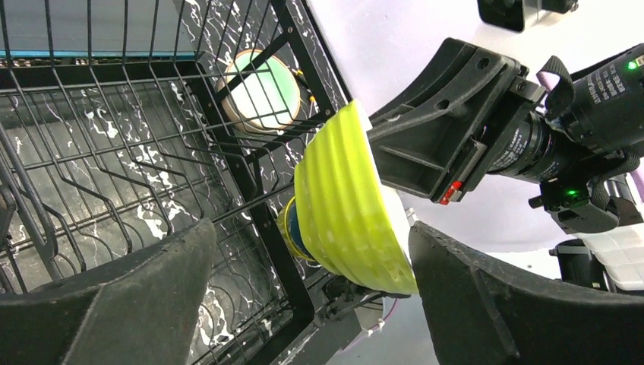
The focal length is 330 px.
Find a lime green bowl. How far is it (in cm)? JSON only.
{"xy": [351, 217], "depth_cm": 16.3}
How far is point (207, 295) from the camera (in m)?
0.443
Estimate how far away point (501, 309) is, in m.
0.074
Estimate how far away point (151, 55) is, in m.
0.423
